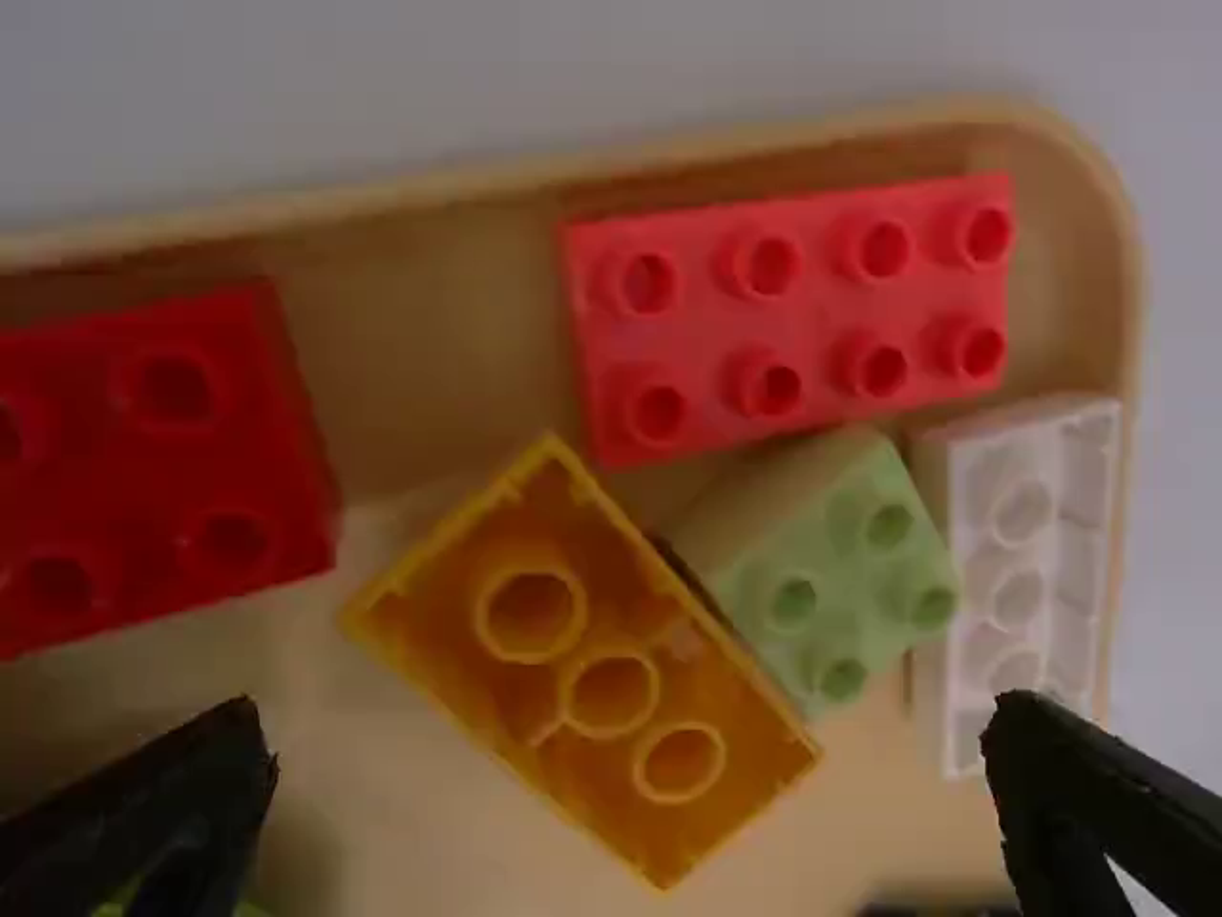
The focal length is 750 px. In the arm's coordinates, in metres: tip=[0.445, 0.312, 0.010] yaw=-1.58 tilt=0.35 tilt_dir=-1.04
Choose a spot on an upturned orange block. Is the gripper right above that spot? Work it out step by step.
Upturned orange block: pixel (594, 660)
Going straight down, the gripper lands at: (626, 727)
Offset right in the image: about -0.004 m
Offset up in the image: about 0.010 m
Image right, in the arm's axes = (cos(yaw), sin(yaw)) = (cos(-1.58), sin(-1.58)) = (-0.009, -1.000)
Image up, in the arm's axes = (-sin(yaw), cos(yaw)) = (1.000, -0.009)
Move = offset right * image right + offset up * image up = -0.004 * (-0.009, -1.000) + 0.010 * (1.000, -0.009) = (0.010, 0.004) m
Goal = tip + move = (0.445, 0.312) + (0.010, 0.004) = (0.455, 0.316) m
Distance to move = sqrt(0.010^2 + 0.004^2) = 0.011 m
Lined up (within 0.02 m)? 0.011 < 0.02, so yes
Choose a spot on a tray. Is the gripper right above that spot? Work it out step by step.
Tray: pixel (442, 287)
Going straight down, the gripper lands at: (626, 727)
Offset right in the image: about -0.018 m
Offset up in the image: about 0.055 m
Image right, in the arm's axes = (cos(yaw), sin(yaw)) = (cos(-1.58), sin(-1.58)) = (-0.009, -1.000)
Image up, in the arm's axes = (-sin(yaw), cos(yaw)) = (1.000, -0.009)
Move = offset right * image right + offset up * image up = -0.018 * (-0.009, -1.000) + 0.055 * (1.000, -0.009) = (0.055, 0.018) m
Goal = tip + move = (0.445, 0.312) + (0.055, 0.018) = (0.500, 0.330) m
Distance to move = sqrt(0.055^2 + 0.018^2) = 0.058 m
Lined up (within 0.02 m)? 0.058 >= 0.02, so no
